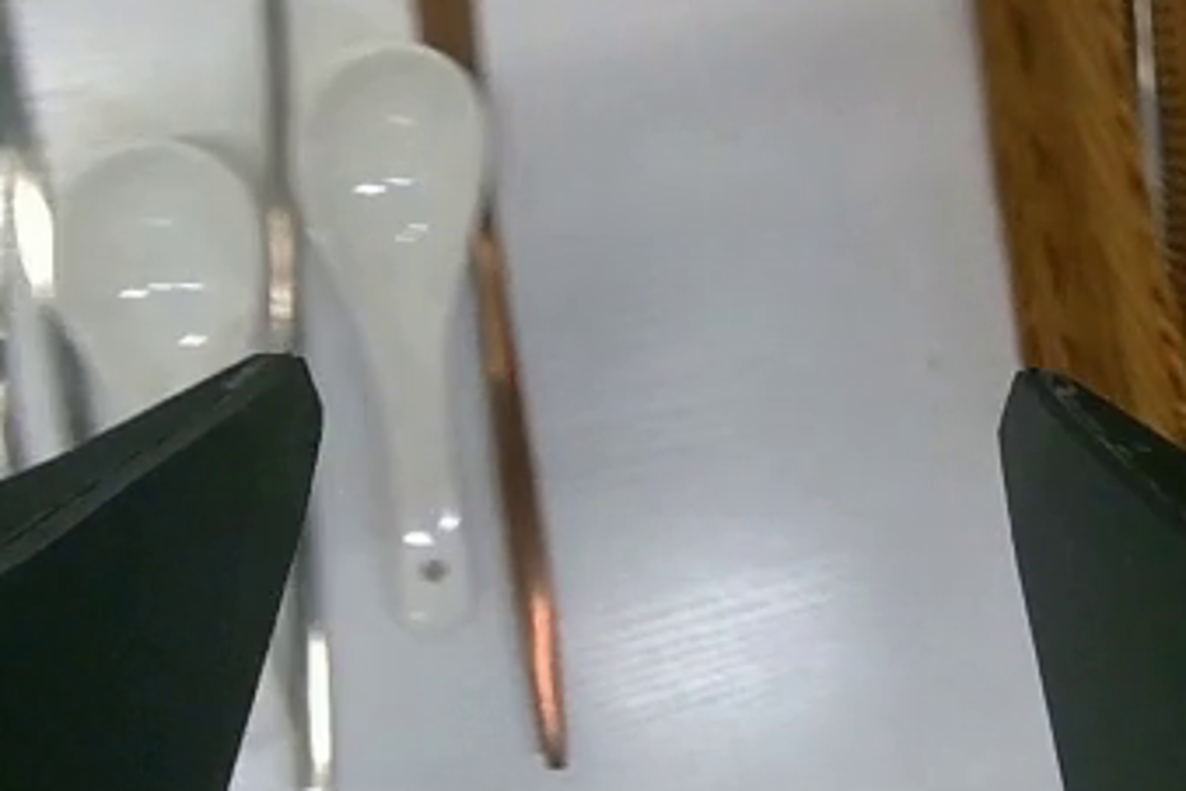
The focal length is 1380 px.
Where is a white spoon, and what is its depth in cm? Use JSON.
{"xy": [397, 124], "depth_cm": 29.6}
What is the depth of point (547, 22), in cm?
32.8
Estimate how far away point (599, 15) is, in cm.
33.3
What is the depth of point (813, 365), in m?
0.359
